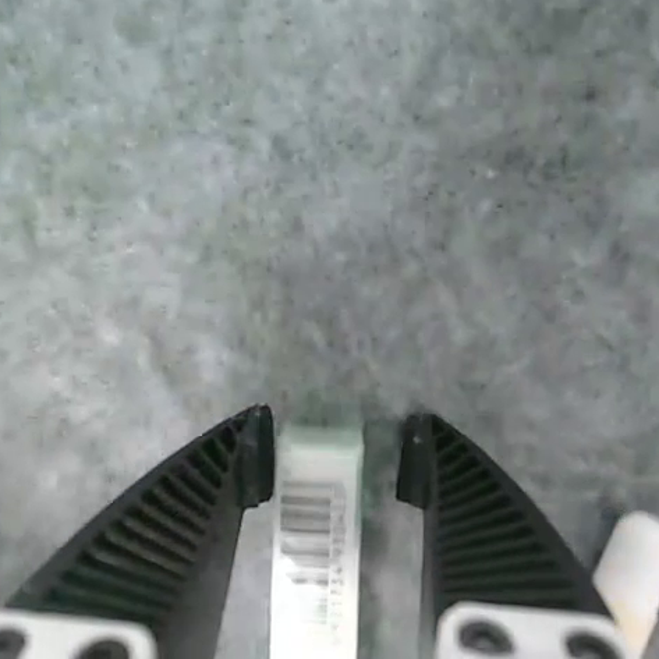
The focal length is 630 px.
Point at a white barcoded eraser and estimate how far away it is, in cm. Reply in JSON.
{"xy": [316, 527], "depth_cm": 11.5}
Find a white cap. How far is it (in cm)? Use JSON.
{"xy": [636, 553], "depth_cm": 11.1}
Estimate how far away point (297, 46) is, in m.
0.119
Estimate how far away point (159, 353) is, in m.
0.124
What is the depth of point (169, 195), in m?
0.123
